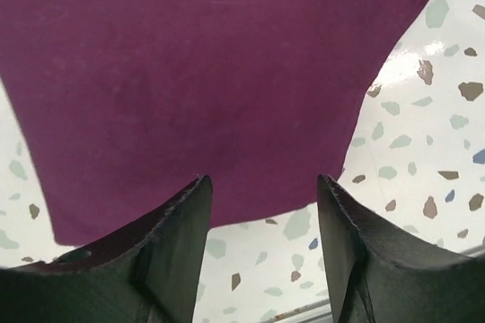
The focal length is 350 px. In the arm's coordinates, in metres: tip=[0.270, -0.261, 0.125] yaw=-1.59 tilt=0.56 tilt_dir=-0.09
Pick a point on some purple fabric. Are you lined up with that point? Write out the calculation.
Purple fabric: pixel (175, 43)
Going straight down, the gripper lands at: (264, 125)
Error right in the picture ≈ -0.050 m
Error up in the picture ≈ 0.053 m
Picture right, in the arm's axes = (cos(yaw), sin(yaw)) = (cos(-1.59), sin(-1.59)) = (-0.019, -1.000)
Picture up, in the arm's axes = (-sin(yaw), cos(yaw)) = (1.000, -0.019)
Move = error right · picture right + error up · picture up = -0.050 · (-0.019, -1.000) + 0.053 · (1.000, -0.019) = (0.054, 0.049) m
New position = tip + move = (0.270, -0.261) + (0.054, 0.049) = (0.324, -0.212) m
Distance to move = √(0.054² + 0.049²) = 0.073 m
Lined up (within 0.02 m)? 0.073 ≥ 0.02, so no
